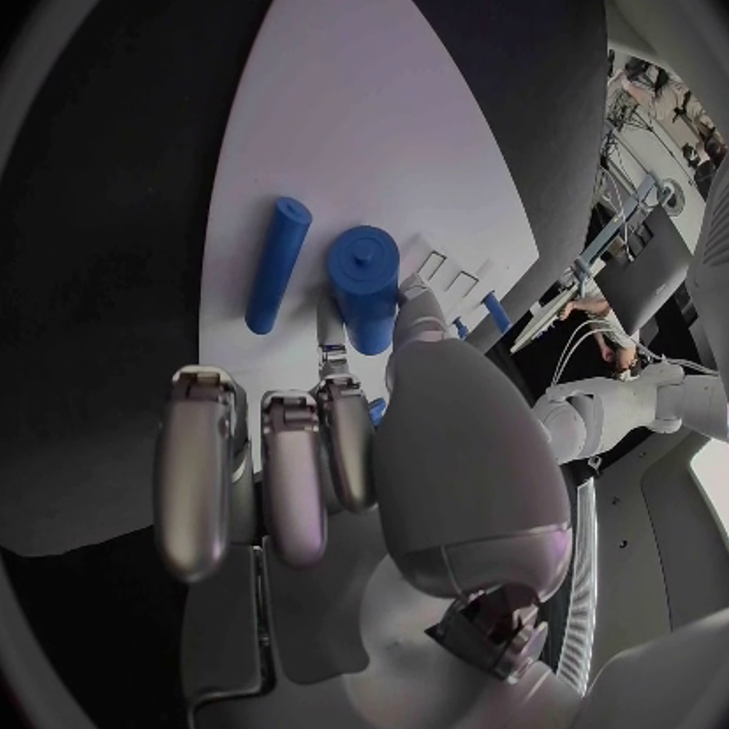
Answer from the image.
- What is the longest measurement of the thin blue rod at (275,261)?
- Around 49 millimetres, longest side.
